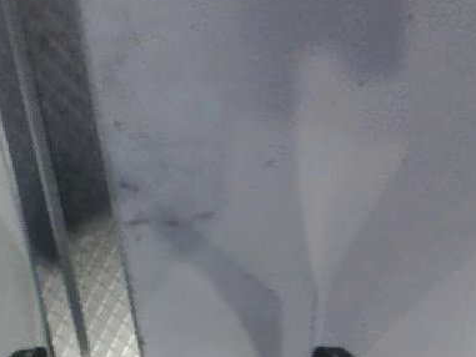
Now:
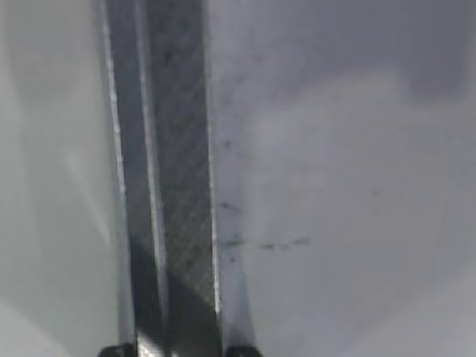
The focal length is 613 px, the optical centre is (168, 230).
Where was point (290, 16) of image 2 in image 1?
[174, 6]
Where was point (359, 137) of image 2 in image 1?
[252, 117]
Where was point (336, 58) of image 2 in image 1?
[222, 43]
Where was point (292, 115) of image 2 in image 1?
[187, 99]
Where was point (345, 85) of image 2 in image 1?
[234, 68]
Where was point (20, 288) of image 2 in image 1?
out of view
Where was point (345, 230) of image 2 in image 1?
[249, 206]
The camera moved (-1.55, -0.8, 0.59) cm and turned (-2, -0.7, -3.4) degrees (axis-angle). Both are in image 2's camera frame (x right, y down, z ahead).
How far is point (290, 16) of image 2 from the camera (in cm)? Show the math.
Same point in image 1: (174, 6)
Lens distortion: small
Corrected for the turn = (174, 6) rotated by (2, 0.7, 3.4) degrees = (196, -18)
Shift in x = 196 − 290 = -94 px
Pixels from centre = 196 − 168 = 28 px
Depth = (focal length × move right − pixels from centre × move ahead) ÷ shift = (613 × (-1.55) − 28 × 0.59) ÷ (-94) = (-950.15 − 16.52) ÷ (-94) = -966.67 ÷ (-94) = 10.3 cm
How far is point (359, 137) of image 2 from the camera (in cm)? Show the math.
Same point in image 1: (252, 117)
Lens distortion: small
Corrected for the turn = (252, 117) rotated by (2, 0.7, 3.4) degrees = (268, 100)
Shift in x = 268 − 359 = -91 px
Pixels from centre = 268 − 168 = 100 px
Depth = (focal length × move right − pixels from centre × move ahead) ÷ shift = (613 × (-1.55) − 100 × 0.59) ÷ (-91) = (-950.15 − 59) ÷ (-91) = -1009.15 ÷ (-91) = 11.1 cm
